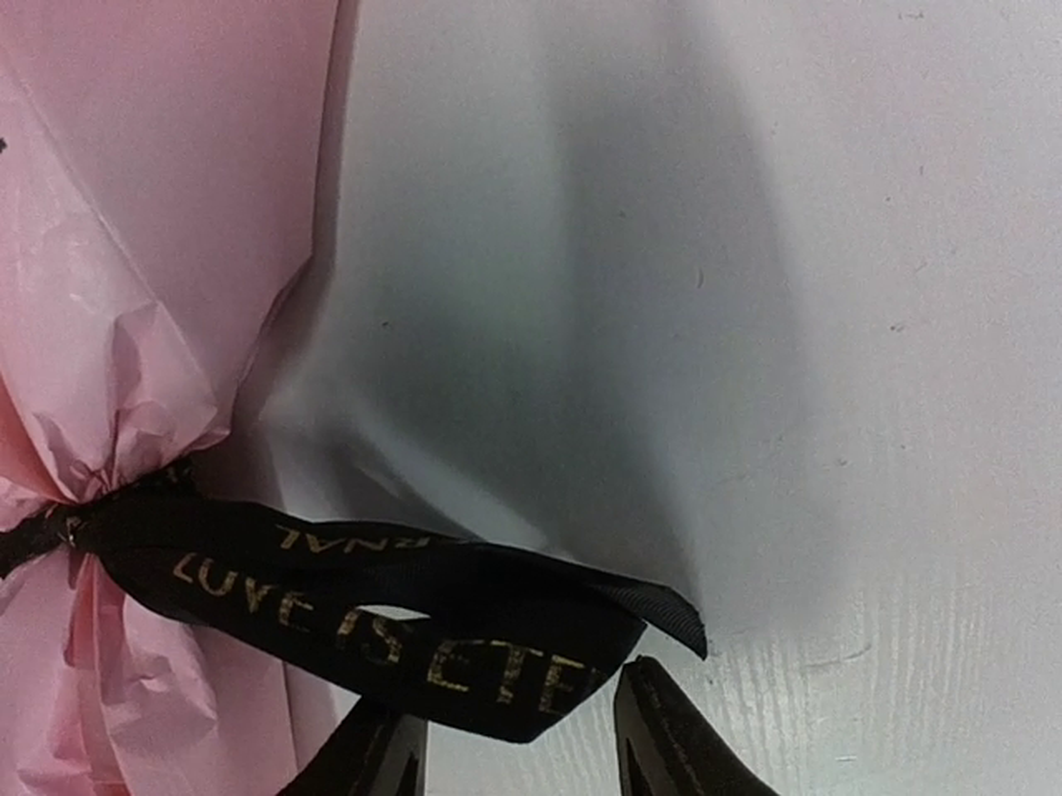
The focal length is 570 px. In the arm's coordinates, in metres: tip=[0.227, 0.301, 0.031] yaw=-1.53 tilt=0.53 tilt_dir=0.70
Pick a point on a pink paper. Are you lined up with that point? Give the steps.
Pink paper: at (160, 120)
Spot straight below the gripper: (531, 684)
Gap right in the image ≈ -0.072 m
Gap up in the image ≈ 0.109 m
Image right, in the arm's axes = (cos(yaw), sin(yaw)) = (cos(-1.53), sin(-1.53)) = (0.041, -0.999)
Image up, in the arm's axes = (-sin(yaw), cos(yaw)) = (0.999, 0.041)
Move = gap right · image right + gap up · image up = -0.072 · (0.041, -0.999) + 0.109 · (0.999, 0.041) = (0.106, 0.076) m
New position = tip + move = (0.227, 0.301) + (0.106, 0.076) = (0.333, 0.377) m
Length of the move = √(0.106² + 0.076²) = 0.130 m
Lined up (within 0.02 m)? 0.130 ≥ 0.02, so no
